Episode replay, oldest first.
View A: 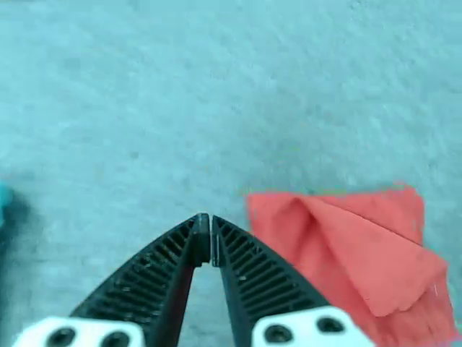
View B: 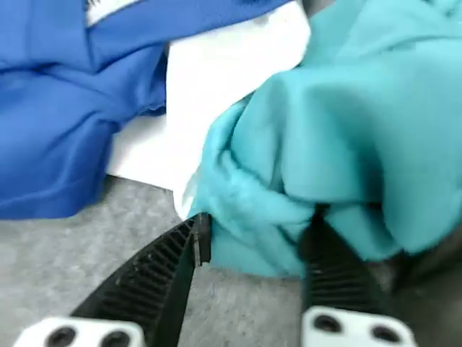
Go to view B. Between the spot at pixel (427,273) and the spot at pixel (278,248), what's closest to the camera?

The spot at pixel (278,248)

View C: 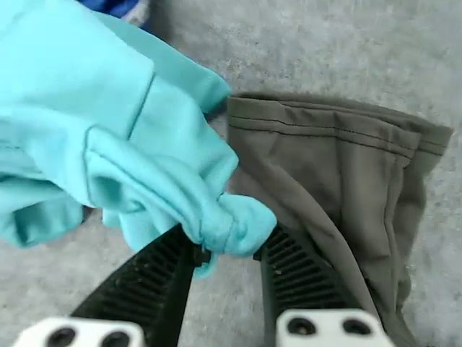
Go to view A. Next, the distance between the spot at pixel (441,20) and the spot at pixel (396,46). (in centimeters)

8.3 cm

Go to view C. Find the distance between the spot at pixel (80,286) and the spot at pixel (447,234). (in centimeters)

28.3 cm

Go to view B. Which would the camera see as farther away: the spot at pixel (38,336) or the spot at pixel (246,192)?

The spot at pixel (246,192)

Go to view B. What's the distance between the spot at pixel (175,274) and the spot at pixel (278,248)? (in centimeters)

4.5 cm

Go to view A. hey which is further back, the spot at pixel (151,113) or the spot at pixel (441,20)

The spot at pixel (441,20)

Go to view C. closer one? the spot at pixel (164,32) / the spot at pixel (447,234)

The spot at pixel (164,32)

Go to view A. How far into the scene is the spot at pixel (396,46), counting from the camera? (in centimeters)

39.0 cm

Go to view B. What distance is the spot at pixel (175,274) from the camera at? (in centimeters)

9.5 cm

